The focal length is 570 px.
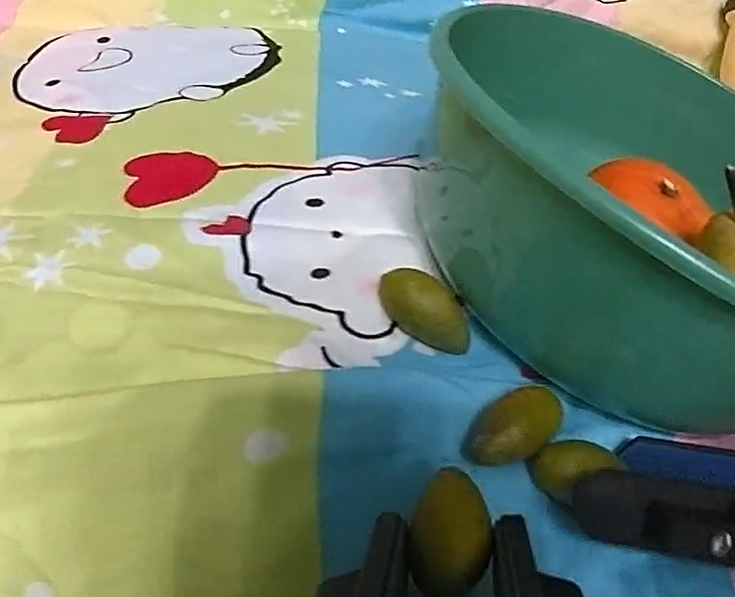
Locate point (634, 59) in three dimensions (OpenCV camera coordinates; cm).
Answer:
(12.6, -12.5, 24.5)

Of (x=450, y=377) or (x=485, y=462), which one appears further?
(x=450, y=377)

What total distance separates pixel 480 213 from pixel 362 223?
75mm

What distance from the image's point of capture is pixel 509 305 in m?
0.156

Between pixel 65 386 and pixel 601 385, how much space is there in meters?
0.153

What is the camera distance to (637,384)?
13.9 cm

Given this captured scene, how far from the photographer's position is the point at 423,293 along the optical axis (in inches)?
6.92

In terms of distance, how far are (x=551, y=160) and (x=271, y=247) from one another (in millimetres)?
111

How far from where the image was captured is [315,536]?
0.127 meters

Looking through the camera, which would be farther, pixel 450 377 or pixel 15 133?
pixel 15 133

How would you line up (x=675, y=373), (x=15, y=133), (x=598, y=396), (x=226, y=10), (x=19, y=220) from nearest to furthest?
(x=675, y=373), (x=598, y=396), (x=19, y=220), (x=15, y=133), (x=226, y=10)

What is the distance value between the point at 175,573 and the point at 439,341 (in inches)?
4.08

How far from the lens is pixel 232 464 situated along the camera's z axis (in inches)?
5.41

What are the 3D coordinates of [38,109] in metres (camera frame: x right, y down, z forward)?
(-0.178, -0.106, 0.256)

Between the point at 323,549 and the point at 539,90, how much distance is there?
22.0cm

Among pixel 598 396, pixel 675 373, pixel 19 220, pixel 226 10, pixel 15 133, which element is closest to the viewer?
pixel 675 373

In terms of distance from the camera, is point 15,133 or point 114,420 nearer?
point 114,420

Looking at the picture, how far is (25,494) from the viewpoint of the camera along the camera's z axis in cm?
12.0

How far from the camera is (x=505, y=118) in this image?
0.129m

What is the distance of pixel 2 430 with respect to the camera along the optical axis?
0.130m

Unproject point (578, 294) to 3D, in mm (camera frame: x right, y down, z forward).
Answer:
(52, -2, 133)

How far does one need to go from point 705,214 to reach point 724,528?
13.0 cm

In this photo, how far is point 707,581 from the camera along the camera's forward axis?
5.00 inches
